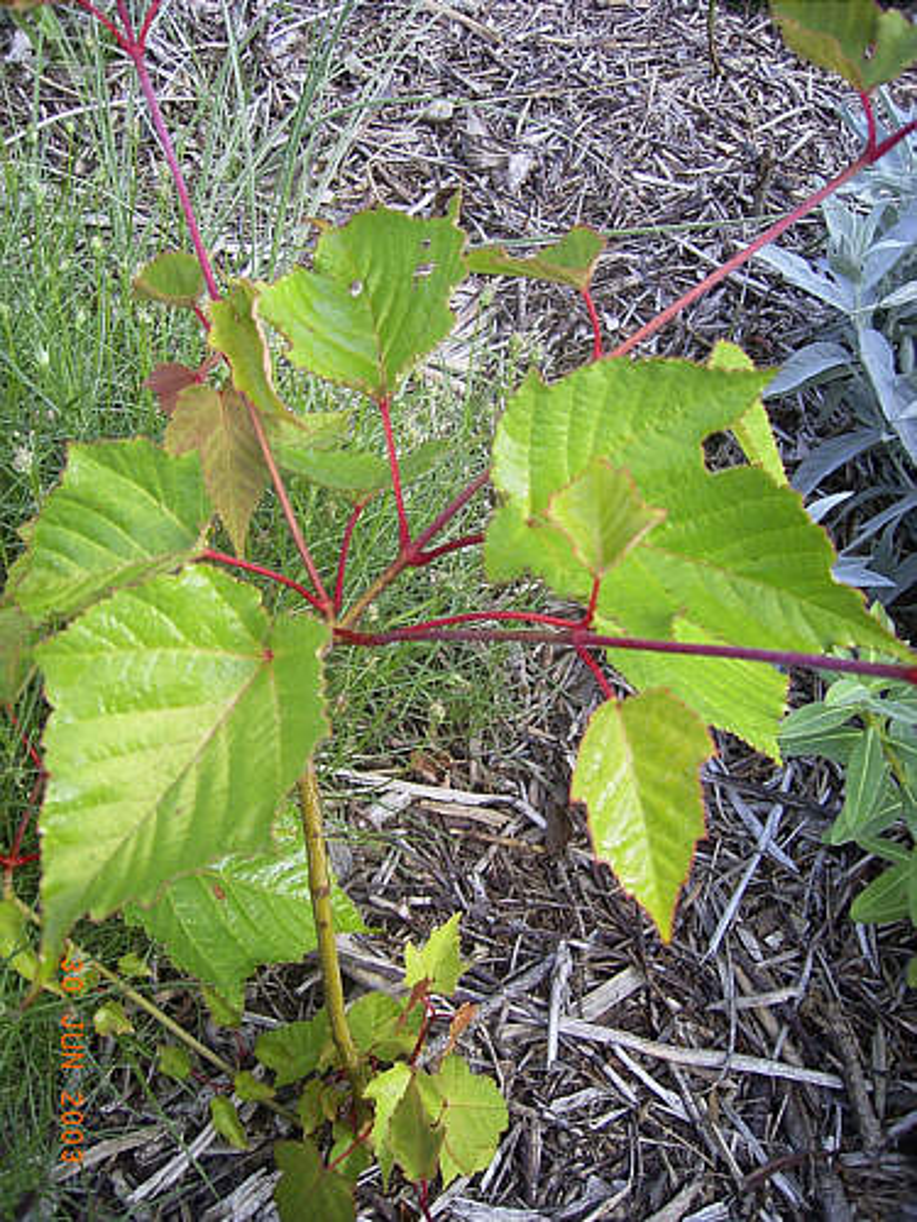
<question>The small new leaf @ 644,795 — how wide is it in reality? Answer in mm. Tell me briefly.</question>
<answer>Around 35 millimetres across.</answer>
<question>The green leaf @ 169,739 — how wide is it in reality? Answer in mm. Tell me briefly.</question>
<answer>Around 76 millimetres across.</answer>
<question>The green stem @ 326,929 — how wide is it in reality? Answer in mm. Tell me briefly.</question>
<answer>Around 6 millimetres across.</answer>
<question>In this image, which is closer: the green stem @ 326,929 or the green leaf @ 169,739? Tell me briefly.</question>
<answer>The green leaf is nearer the lens.</answer>
<question>Can you estimate how long the green leaf @ 169,739 is? Answer in mm. Tell me briefly.</question>
<answer>Around 109 millimetres, longest side.</answer>
<question>Estimate the true distance between the green leaf @ 169,739 and the red stem @ 174,167. Answer in mm. Tell me briefly.</question>
<answer>175 millimetres</answer>
<question>Work out how long the small new leaf @ 644,795 is. Answer in mm. Tell me briefly.</question>
<answer>My estimate is 68 millimetres.</answer>
<question>How distant is the green stem @ 326,929 from the small new leaf @ 644,795? Answer in mm. Tell me briefly.</question>
<answer>153 millimetres or so.</answer>
